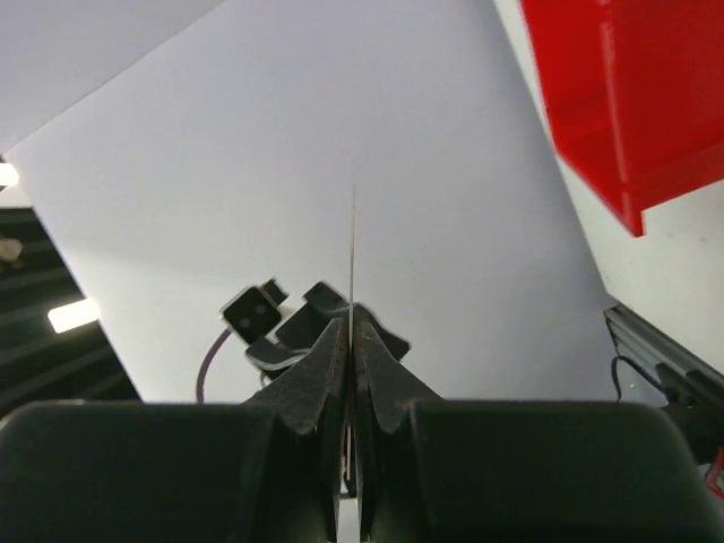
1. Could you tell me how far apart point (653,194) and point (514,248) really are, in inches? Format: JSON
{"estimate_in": 20.8}
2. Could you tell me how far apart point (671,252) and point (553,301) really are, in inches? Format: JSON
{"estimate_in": 14.0}
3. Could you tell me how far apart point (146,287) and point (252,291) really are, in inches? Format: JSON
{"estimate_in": 23.1}
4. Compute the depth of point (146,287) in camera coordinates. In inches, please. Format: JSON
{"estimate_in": 34.8}
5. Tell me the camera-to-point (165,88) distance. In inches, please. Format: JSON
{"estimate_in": 31.5}
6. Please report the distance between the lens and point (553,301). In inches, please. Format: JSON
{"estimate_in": 29.5}
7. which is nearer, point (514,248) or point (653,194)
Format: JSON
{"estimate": "point (653,194)"}
